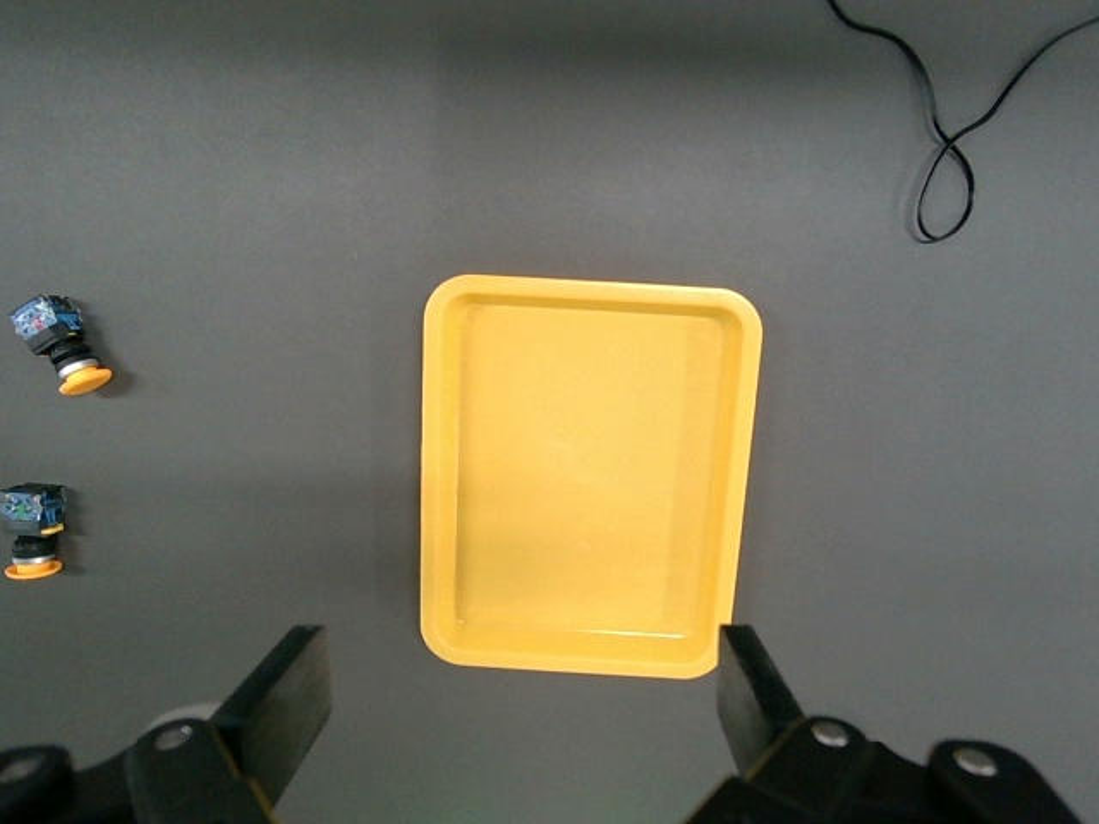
Prompt: Could you estimate how far the yellow tray is from the camera? Reply in plain English.
Response: About 22.5in from the camera.

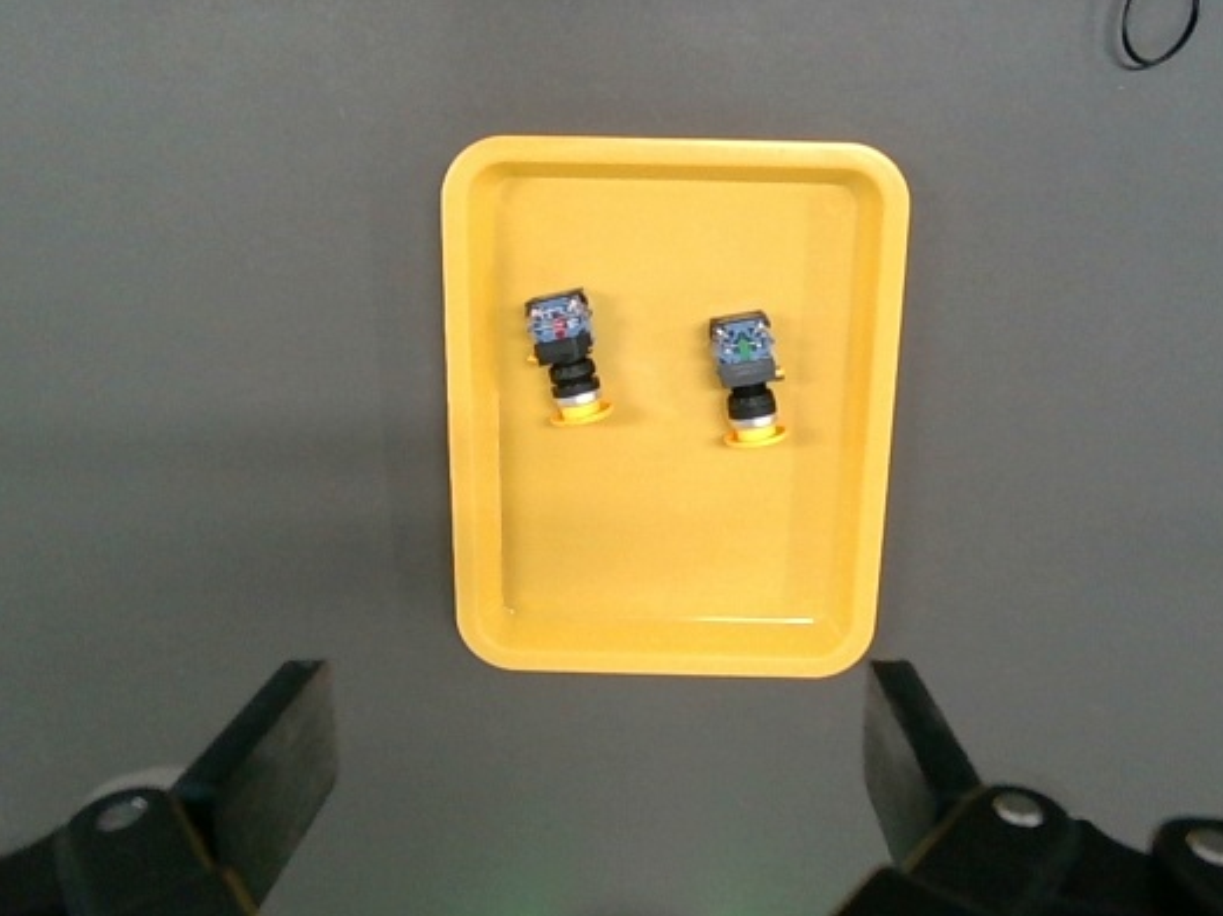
Prompt: Could you estimate how far the yellow tray is from the camera? Reply in plain English.
Response: About 23.4in from the camera.

